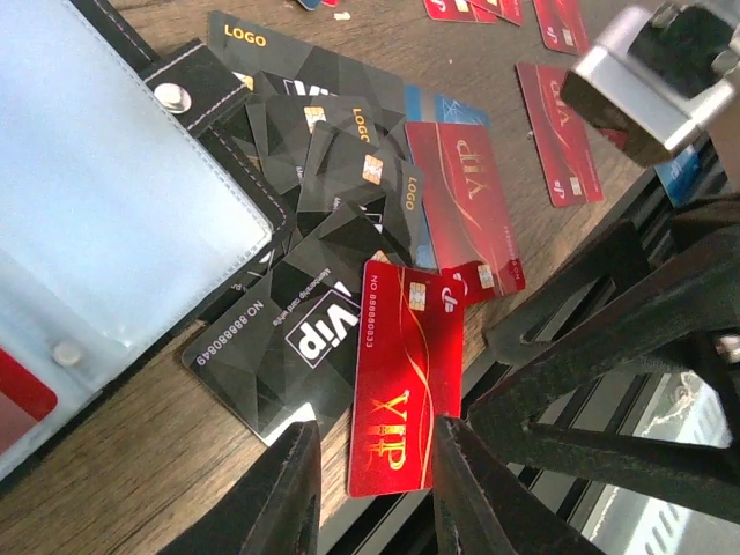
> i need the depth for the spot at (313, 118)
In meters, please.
0.174 meters.
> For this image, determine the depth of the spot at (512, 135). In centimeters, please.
24.3 centimeters.
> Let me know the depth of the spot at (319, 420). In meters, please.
0.155 meters.
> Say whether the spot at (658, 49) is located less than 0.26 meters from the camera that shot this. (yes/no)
Yes.
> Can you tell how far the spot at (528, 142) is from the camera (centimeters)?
25.0 centimeters.
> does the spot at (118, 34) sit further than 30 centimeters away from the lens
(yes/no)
No.
